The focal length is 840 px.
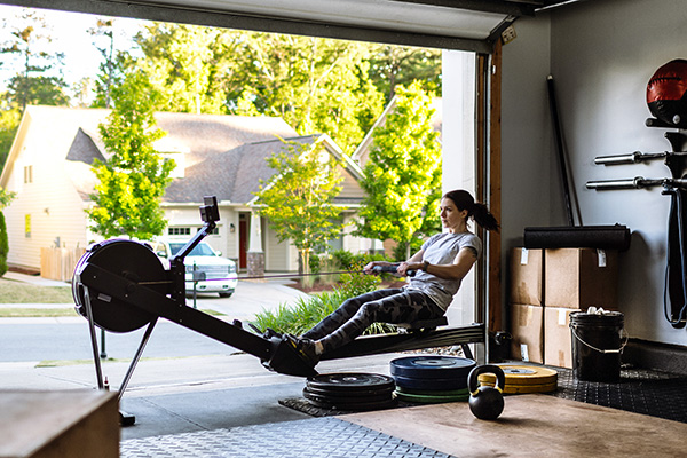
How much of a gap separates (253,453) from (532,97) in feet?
14.7

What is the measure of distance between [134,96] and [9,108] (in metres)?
13.6

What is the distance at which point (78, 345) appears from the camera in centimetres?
1253

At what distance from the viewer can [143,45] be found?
87.9 feet

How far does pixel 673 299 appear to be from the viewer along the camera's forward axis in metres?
6.23

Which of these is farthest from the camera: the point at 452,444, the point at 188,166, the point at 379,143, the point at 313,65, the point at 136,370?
the point at 313,65

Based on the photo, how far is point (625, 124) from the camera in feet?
22.0

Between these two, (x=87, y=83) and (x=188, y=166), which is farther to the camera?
(x=87, y=83)

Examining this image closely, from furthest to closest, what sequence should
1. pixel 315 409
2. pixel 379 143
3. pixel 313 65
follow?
pixel 313 65 > pixel 379 143 > pixel 315 409

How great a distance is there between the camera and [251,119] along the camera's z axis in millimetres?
23781

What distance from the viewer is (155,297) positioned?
4543 mm

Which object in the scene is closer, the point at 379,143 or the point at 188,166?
the point at 379,143

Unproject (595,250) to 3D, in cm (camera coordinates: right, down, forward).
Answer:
(193, 16, 643)

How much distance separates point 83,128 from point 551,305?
17.3m

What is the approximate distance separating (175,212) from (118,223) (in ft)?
10.8

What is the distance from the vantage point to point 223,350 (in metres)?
12.7

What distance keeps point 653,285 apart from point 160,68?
68.8ft

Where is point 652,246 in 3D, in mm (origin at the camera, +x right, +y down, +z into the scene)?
(2366, 136, 6465)

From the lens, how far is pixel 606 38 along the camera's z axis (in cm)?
690

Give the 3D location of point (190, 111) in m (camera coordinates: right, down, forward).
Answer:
(-4.70, -3.61, 25.94)

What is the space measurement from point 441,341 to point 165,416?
198cm

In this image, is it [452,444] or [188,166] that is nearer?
[452,444]

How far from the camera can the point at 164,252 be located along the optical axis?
720 inches
